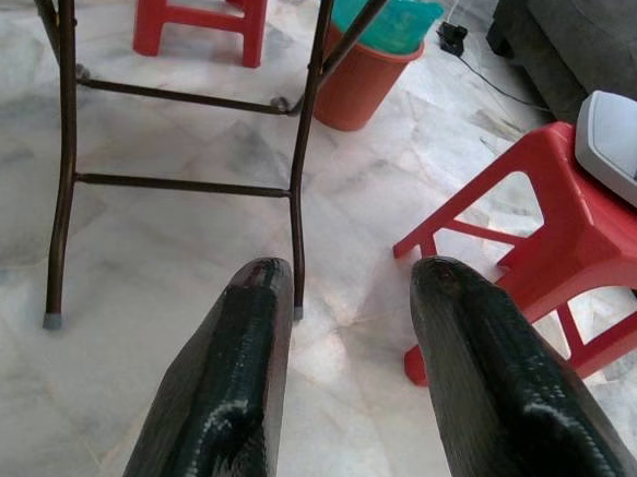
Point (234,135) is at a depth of 40.5 inches.
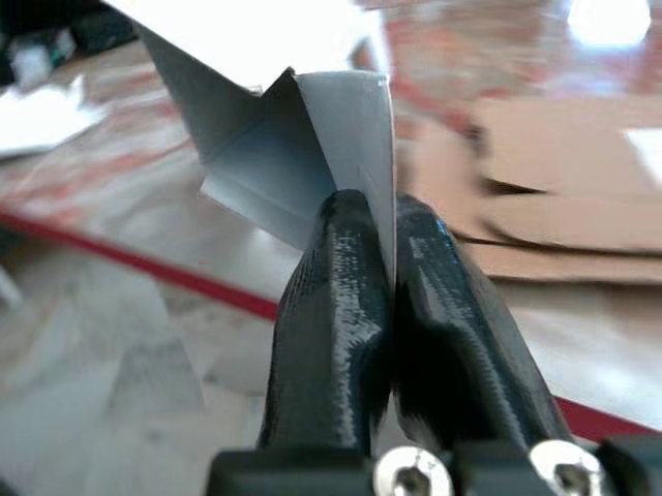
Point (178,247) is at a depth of 9.7 inches.
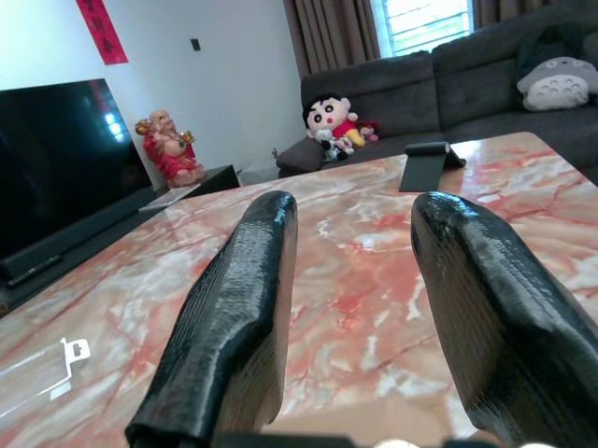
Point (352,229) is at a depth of 21.4 inches.
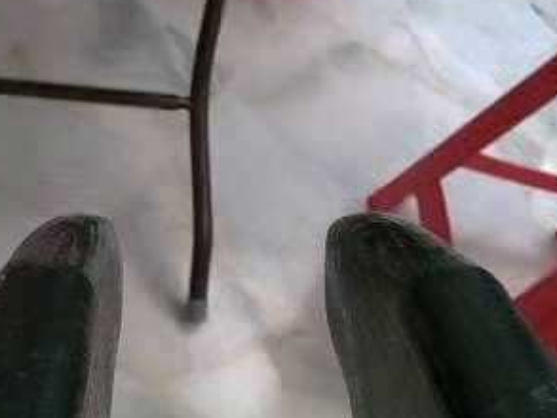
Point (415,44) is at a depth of 48.4 inches.
